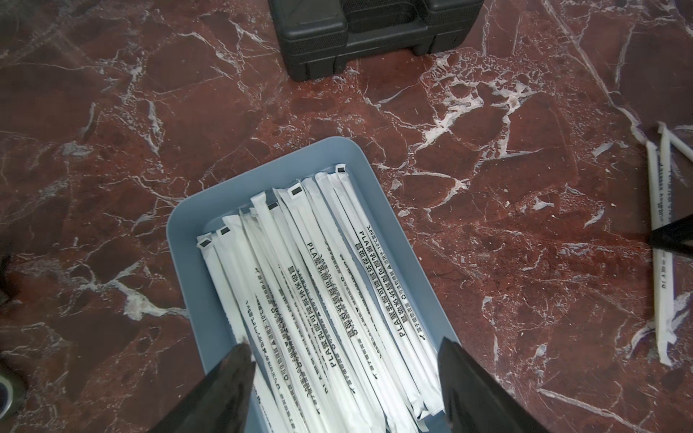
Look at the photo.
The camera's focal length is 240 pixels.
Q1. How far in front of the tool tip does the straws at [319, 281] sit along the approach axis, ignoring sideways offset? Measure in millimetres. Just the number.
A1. 119

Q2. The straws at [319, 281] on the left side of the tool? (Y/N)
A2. Y.

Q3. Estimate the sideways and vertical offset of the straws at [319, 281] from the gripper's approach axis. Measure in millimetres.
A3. 25 to the left and 70 down

